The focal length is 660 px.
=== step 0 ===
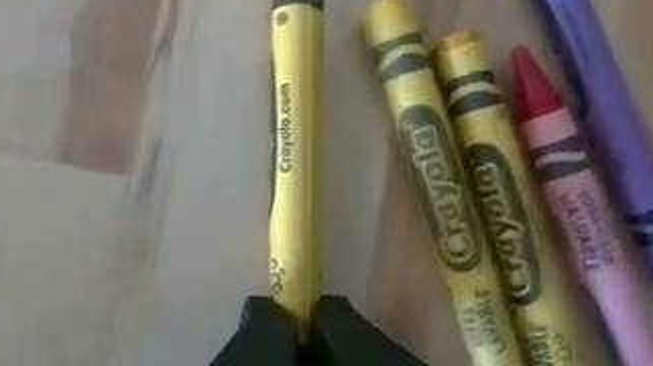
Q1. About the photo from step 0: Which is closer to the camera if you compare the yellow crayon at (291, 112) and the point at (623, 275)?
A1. the yellow crayon at (291, 112)

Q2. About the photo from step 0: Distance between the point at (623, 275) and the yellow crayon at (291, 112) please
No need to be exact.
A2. 3 inches

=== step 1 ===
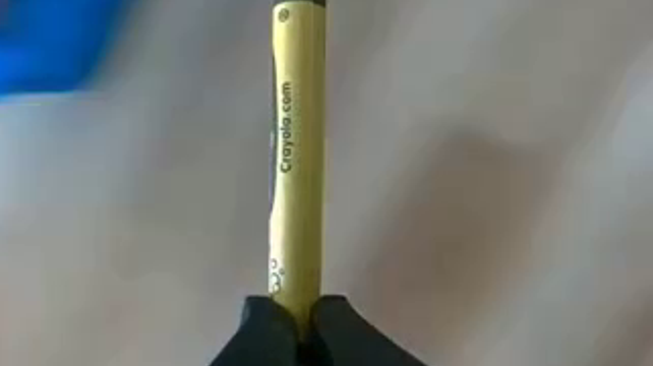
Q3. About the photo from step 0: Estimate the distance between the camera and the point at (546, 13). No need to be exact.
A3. 5 inches

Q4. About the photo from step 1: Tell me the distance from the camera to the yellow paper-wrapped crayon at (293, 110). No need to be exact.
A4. 4 inches

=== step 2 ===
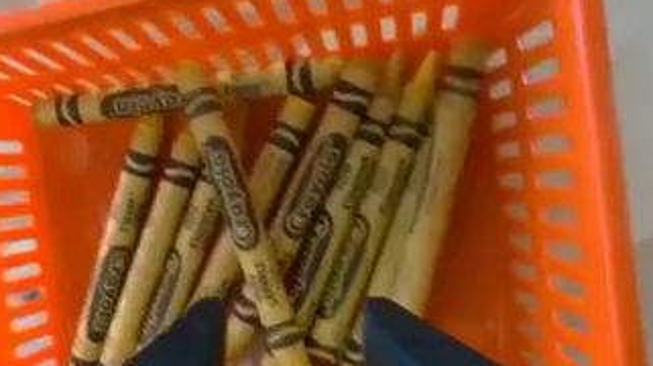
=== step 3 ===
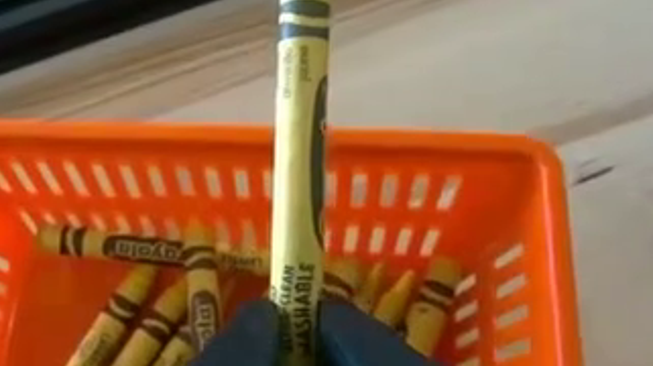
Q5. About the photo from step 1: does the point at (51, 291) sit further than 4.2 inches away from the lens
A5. yep

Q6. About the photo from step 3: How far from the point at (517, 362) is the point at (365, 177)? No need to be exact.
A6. 2 inches

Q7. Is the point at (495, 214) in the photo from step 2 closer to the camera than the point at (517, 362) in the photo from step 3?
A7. nope

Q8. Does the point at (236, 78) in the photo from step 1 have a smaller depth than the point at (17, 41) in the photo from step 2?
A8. nope

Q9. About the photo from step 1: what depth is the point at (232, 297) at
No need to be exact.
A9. 8 inches

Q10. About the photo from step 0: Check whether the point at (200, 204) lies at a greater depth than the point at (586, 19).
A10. nope

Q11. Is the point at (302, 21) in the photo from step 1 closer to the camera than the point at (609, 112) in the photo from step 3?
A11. yep

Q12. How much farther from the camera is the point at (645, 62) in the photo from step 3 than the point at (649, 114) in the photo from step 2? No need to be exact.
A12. 2 inches

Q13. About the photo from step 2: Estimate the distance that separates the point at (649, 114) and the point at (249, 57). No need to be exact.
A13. 4 inches

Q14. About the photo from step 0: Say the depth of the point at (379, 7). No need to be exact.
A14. 4 inches

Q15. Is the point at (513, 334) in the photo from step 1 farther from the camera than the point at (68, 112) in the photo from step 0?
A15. yep

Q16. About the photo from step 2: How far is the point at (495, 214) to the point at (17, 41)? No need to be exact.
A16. 5 inches

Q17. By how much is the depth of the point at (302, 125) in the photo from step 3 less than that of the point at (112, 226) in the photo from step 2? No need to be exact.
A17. 3 inches

